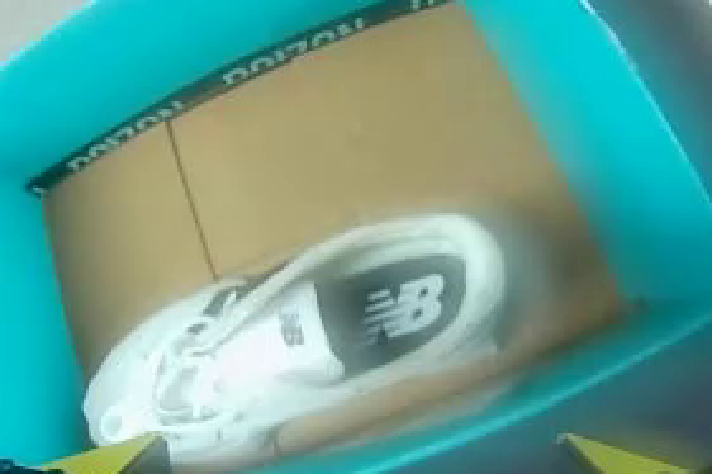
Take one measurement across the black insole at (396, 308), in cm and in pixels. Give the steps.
Actual span ≈ 4.8 cm
Edge pixels: (385, 263), (408, 352)
Span in pixels = √((408 − 385)² + (352 − 263)²) = 92 px
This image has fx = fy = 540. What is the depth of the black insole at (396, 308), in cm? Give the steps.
Distance from the camera = focal length × actual span ÷ span in pixels = 540 × 4.8 ÷ 92 = 28.2 cm
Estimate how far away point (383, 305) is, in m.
0.280
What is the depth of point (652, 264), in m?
0.264
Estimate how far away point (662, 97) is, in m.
0.348
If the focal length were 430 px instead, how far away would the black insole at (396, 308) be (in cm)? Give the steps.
Distance from the camera = focal length × actual span ÷ span in pixels = 430 × 4.8 ÷ 92 = 22.4 cm
